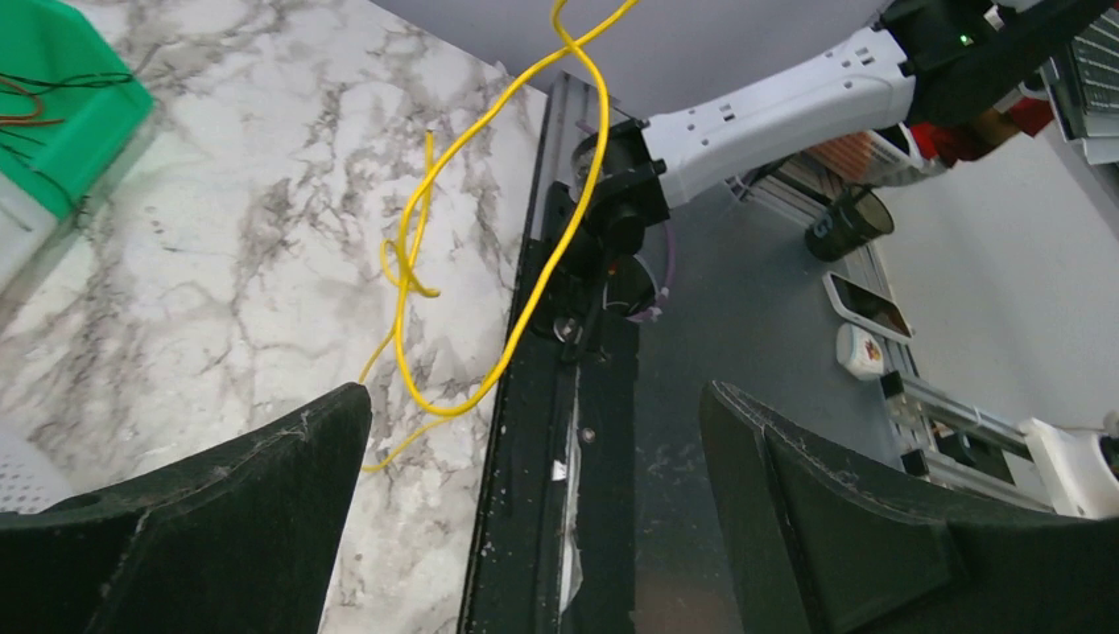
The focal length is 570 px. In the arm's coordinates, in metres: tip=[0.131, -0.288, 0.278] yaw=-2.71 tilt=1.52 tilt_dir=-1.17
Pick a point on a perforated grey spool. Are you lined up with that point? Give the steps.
Perforated grey spool: at (33, 482)
Going straight down, the gripper lands at: (352, 593)
Gap right in the image ≈ -0.170 m
Gap up in the image ≈ 0.037 m
Image right, in the arm's axes = (cos(yaw), sin(yaw)) = (cos(-2.71), sin(-2.71)) = (-0.908, -0.418)
Image up, in the arm's axes = (-sin(yaw), cos(yaw)) = (0.418, -0.908)
Move = gap right × image right + gap up × image up = -0.170 × (-0.908, -0.418) + 0.037 × (0.418, -0.908) = (0.170, 0.037) m
Target = tip + move = (0.131, -0.288) + (0.170, 0.037) = (0.301, -0.251) m
Distance to move = √(0.170² + 0.037²) = 0.174 m
Lined up (within 0.02 m)? 0.174 ≥ 0.02, so no
